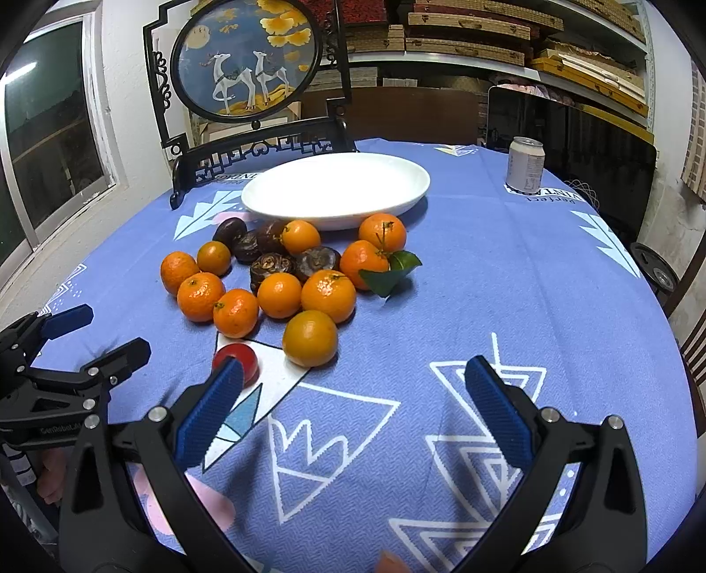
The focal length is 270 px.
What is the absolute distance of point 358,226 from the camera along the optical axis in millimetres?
276

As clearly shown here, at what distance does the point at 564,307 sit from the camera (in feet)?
0.62

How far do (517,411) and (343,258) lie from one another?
0.574 ft

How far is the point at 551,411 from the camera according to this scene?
6.1 cm

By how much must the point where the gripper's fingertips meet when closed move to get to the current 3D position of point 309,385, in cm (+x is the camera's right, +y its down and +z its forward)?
(-2.9, 3.2, 3.6)

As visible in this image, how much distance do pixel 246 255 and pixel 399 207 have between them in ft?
0.54

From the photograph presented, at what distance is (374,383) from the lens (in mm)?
164

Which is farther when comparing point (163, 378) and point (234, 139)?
point (234, 139)

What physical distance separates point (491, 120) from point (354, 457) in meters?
1.18

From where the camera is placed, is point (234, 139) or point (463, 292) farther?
point (234, 139)

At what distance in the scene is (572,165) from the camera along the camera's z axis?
2.618 feet

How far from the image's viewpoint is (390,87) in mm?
965

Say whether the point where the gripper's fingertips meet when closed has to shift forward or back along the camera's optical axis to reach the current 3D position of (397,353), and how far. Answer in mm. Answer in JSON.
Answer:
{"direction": "forward", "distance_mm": 51}

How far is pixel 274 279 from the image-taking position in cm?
20.0

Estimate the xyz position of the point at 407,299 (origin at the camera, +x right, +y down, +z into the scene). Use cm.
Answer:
(4.4, 1.6, 21.8)

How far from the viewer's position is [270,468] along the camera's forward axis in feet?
0.39

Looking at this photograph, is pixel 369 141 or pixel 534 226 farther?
pixel 369 141

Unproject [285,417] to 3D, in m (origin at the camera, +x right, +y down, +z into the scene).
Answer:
(-0.042, 0.084, 0.148)

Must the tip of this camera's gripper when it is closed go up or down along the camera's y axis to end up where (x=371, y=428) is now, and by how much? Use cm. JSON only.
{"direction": "down", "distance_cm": 4.9}

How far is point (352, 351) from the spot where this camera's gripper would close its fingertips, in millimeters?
56

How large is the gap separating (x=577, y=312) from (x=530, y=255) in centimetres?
8.8

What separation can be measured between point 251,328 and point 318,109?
1.24 m

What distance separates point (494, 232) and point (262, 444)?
30.8 cm

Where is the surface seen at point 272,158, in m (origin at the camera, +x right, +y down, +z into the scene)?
(-0.172, -0.260, 0.519)

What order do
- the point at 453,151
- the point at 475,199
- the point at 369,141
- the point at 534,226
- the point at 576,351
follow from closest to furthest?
1. the point at 576,351
2. the point at 534,226
3. the point at 475,199
4. the point at 453,151
5. the point at 369,141

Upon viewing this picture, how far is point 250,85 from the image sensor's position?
15.78 inches

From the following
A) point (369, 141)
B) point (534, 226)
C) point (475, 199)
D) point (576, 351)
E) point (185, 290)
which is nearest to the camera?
point (576, 351)
